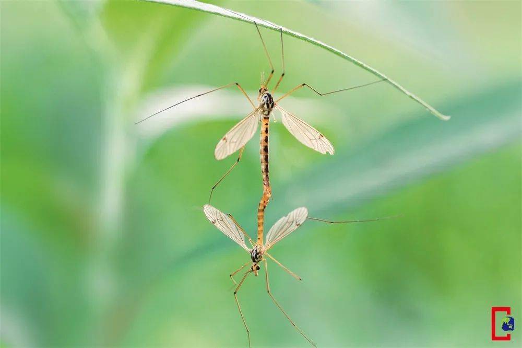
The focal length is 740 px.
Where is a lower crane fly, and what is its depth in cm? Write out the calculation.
Position in the image: (264, 248)
Endpoints: (208, 218), (394, 217)
Span in pixels = sqrt((394 - 208)^2 + (218 - 217)^2) = 186 px
Physical span ≈ 3.3 cm
Depth = focal length * physical span / span in pixels = 740 * 3.3 / 186 = 13.1 cm
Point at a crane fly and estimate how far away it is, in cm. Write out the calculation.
Position in the image: (263, 117)
Endpoints: (209, 201), (282, 30)
Span in pixels = sqrt((282 - 209)^2 + (201 - 30)^2) = 186 px
Physical span ≈ 3.3 cm
Depth = focal length * physical span / span in pixels = 740 * 3.3 / 186 = 13.1 cm
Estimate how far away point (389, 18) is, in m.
0.159
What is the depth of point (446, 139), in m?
0.144
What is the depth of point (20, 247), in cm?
17.6
